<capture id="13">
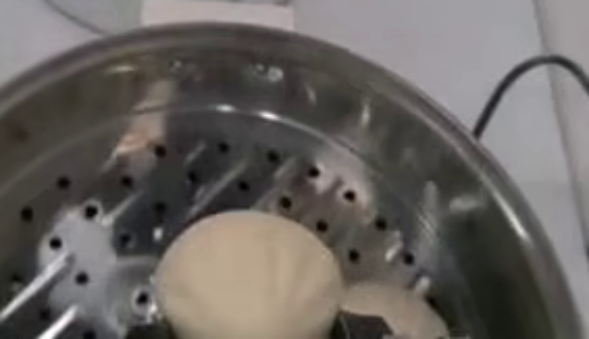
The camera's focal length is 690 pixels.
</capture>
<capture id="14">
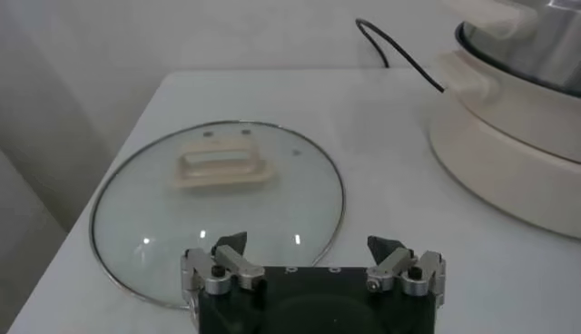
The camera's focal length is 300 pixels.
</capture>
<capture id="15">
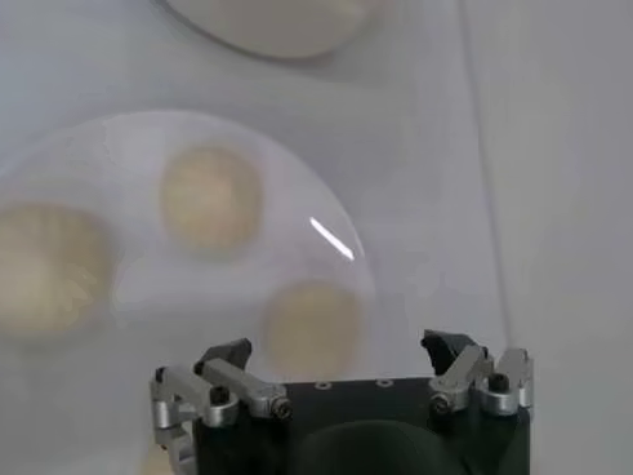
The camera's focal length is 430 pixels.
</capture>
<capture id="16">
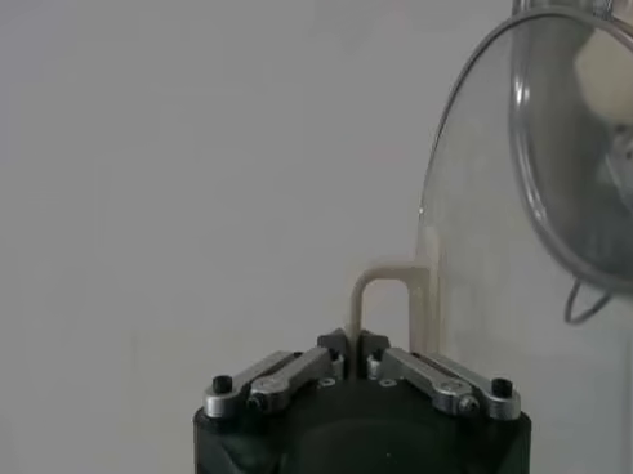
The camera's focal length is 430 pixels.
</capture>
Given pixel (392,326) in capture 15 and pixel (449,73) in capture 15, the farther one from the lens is pixel (449,73) in capture 15.
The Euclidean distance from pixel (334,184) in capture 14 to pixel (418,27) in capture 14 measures 16.3 in.
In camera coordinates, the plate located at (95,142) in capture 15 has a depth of 11.8 in.
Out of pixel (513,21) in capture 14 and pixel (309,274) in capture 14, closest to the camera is pixel (309,274) in capture 14.
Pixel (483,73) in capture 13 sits 24.4 in from the camera.
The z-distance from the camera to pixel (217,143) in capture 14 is 13.0 in.
